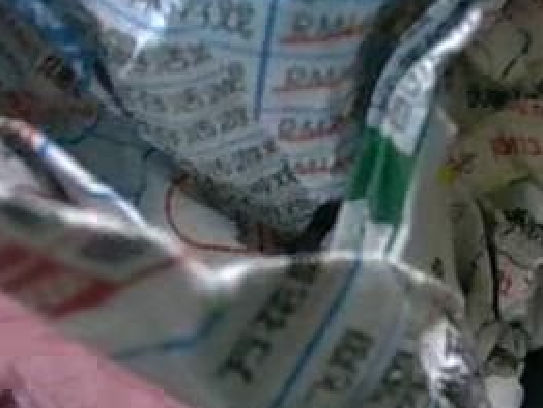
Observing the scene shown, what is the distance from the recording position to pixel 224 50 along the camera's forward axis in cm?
6.0

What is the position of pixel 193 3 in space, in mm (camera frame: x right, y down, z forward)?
(-5, -14, 59)

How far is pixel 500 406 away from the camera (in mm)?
63

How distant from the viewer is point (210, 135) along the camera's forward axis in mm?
63

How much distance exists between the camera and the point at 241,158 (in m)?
0.064

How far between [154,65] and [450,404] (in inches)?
1.26

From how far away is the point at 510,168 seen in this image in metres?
0.065

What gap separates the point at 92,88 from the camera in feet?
0.208

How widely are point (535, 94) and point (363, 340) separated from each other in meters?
0.023

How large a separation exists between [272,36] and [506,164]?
0.021 meters

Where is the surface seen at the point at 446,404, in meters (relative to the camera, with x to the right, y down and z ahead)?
(0.012, 0.014, 0.059)

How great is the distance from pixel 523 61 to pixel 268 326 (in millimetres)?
28

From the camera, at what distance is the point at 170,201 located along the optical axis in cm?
6.4

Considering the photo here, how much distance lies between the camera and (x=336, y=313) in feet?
0.196

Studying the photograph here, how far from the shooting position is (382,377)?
0.060m

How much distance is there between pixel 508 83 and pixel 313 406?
0.092 ft

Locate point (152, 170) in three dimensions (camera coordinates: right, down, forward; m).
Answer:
(-0.009, -0.003, 0.064)
